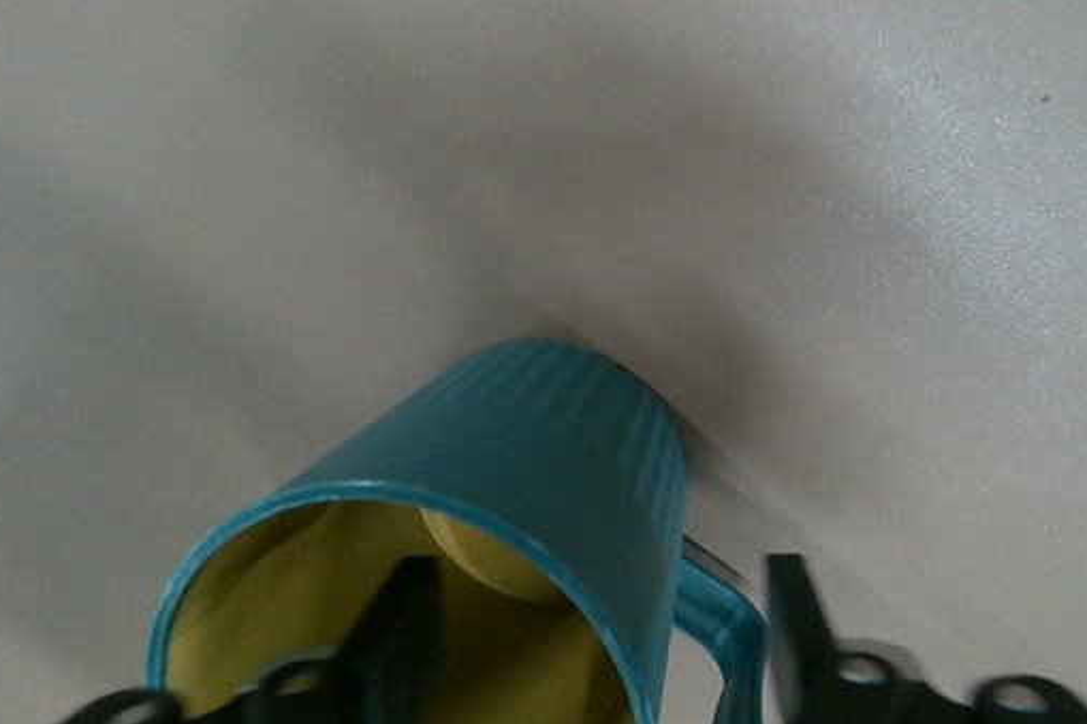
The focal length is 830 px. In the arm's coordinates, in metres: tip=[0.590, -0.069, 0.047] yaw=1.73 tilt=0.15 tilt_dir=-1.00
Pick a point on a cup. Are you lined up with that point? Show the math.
Cup: at (530, 468)
Going straight down, the gripper lands at: (638, 489)
Offset right in the picture ≈ -0.008 m
Offset up in the picture ≈ 0.033 m
Picture right, in the arm's axes = (cos(yaw), sin(yaw)) = (cos(1.73), sin(1.73)) = (-0.159, 0.987)
Picture up, in the arm's axes = (-sin(yaw), cos(yaw)) = (-0.987, -0.159)
Move = offset right · picture right + offset up · picture up = -0.008 · (-0.159, 0.987) + 0.033 · (-0.987, -0.159) = (-0.031, -0.013) m
Goal = tip + move = (0.590, -0.069) + (-0.031, -0.013) = (0.559, -0.082) m
Length of the move = √((-0.031)² + (-0.013)²) = 0.034 m
Lined up (within 0.02 m)? 0.034 ≥ 0.02, so no
